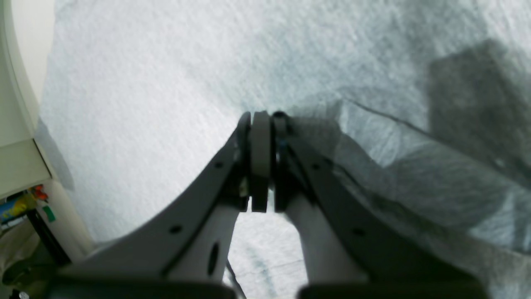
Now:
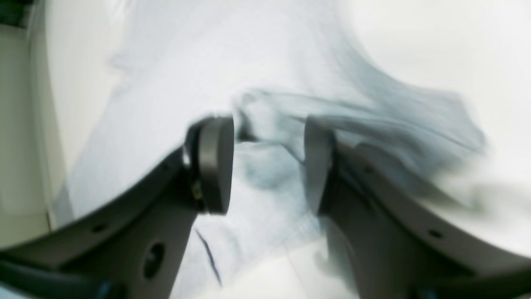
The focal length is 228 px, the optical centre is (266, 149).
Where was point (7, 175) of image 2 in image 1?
out of view
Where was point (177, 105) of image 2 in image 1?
[165, 74]
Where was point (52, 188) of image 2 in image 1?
[28, 128]
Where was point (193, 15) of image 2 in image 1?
out of view
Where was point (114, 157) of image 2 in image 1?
[89, 118]
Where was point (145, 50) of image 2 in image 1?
out of view
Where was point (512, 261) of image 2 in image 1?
on the gripper
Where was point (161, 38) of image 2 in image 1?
out of view
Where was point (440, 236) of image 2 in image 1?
on the gripper
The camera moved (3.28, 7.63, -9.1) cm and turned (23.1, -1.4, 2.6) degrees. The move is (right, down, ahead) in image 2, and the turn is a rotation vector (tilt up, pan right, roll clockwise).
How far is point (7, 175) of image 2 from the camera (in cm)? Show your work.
Match in image 1: out of view, so can't triangulate
Estimated depth ≈ 52.7 cm
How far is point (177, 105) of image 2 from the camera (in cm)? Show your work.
Match in image 1: (165, 74)
Lens distortion: small
With the camera's turn undone = (165, 74) rotated by (-23.1, 1.4, -2.6) degrees = (175, 173)
Disparity in y = 173 - 105 = 68 px
Pixels from centre = 173 - 149 = 24 px
Depth = (focal length × move down - pixels from centre × move ahead) / disparity = (228 × 7.63 - 24 × (-9.1)) / 68 = (1739.64 - (-218.4)) / 68 = 1958.04 / 68 = 28.8 cm
